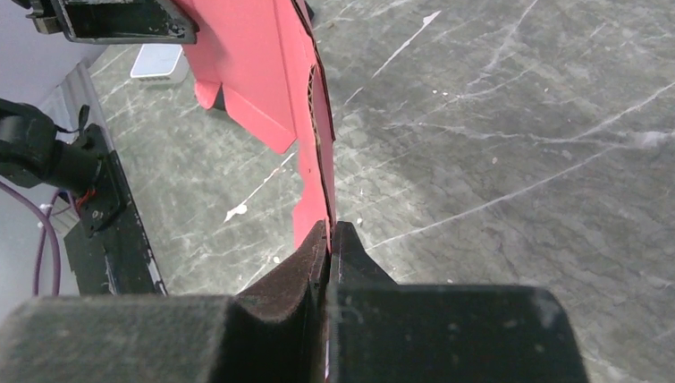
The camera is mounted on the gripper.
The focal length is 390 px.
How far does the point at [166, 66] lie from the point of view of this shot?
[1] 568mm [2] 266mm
1
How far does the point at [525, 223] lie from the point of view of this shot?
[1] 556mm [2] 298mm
2
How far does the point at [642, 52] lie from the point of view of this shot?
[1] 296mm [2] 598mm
1
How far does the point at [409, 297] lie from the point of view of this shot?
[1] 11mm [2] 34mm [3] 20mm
2
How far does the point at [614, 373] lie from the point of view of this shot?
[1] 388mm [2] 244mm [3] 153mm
2
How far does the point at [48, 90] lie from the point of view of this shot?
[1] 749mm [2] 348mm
1
